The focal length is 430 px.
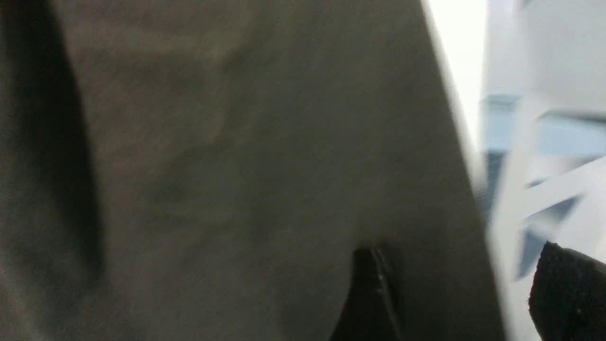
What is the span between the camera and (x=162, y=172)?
0.373 ft

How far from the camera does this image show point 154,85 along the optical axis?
0.349 ft

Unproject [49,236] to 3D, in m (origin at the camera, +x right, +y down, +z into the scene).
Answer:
(-0.068, 0.016, 0.115)

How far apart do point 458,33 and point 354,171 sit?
44 mm

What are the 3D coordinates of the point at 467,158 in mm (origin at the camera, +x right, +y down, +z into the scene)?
(45, -5, 118)

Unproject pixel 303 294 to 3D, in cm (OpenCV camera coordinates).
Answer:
(0.0, 3.5, 12.7)

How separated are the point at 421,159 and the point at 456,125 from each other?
1.3 cm

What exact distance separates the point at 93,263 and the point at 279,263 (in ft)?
0.171

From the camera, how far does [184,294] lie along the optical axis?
0.410 feet

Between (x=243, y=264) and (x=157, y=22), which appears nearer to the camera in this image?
(x=157, y=22)

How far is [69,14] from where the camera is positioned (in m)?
0.099

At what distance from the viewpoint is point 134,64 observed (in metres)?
0.104

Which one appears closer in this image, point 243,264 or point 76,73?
point 76,73

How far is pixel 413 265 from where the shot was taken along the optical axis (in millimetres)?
126

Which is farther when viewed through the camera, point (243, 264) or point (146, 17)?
point (243, 264)

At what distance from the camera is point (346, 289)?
0.416ft

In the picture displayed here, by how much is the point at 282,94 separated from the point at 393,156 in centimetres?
3.4

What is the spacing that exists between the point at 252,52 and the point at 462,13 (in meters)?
0.054

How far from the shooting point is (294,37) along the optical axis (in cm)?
10.6

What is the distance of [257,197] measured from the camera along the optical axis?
0.390ft

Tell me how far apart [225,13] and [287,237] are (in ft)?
0.201
